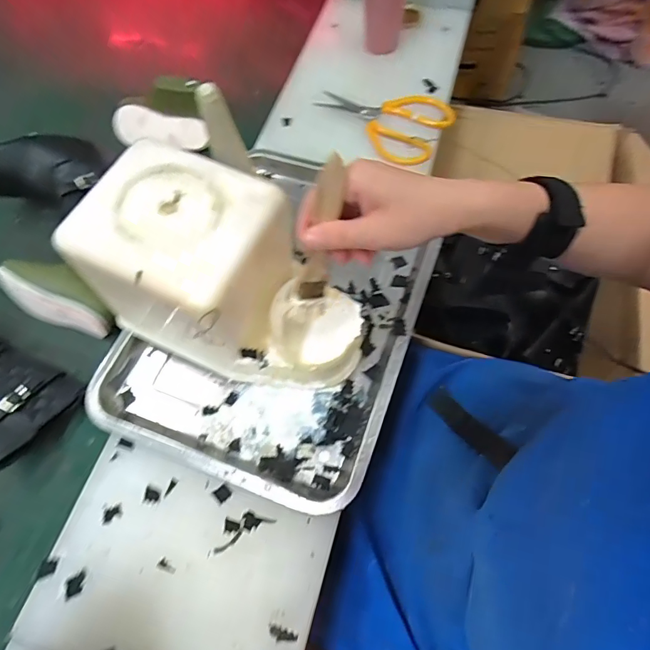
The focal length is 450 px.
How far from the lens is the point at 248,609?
1.264 feet

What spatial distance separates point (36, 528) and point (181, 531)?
0.608 ft

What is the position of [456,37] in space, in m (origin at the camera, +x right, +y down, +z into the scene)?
(0.223, -0.487, 0.745)

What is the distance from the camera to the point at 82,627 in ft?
1.278

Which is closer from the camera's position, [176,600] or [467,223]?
[467,223]

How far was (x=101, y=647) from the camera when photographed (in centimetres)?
38.2

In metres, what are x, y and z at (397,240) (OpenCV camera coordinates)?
(0.049, -0.057, 0.297)

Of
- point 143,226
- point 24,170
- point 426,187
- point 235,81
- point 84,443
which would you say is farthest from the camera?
point 235,81

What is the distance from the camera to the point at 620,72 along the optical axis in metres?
1.960

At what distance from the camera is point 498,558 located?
0.276 metres

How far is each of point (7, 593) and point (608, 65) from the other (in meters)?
2.642

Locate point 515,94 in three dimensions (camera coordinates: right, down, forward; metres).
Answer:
(0.783, -0.948, 1.813)

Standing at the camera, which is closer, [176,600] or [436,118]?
[176,600]

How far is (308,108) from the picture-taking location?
0.651m

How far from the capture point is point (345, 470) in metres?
0.426

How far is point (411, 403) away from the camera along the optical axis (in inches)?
21.04

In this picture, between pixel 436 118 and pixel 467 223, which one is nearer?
pixel 467 223

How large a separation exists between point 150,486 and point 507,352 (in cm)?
62.0

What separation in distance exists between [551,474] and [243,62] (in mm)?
1225

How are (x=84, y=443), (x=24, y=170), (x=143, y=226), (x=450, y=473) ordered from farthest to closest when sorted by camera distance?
(x=24, y=170)
(x=84, y=443)
(x=450, y=473)
(x=143, y=226)

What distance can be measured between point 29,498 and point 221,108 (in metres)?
0.457

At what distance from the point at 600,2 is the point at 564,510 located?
2.729 meters

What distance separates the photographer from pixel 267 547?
0.403 meters
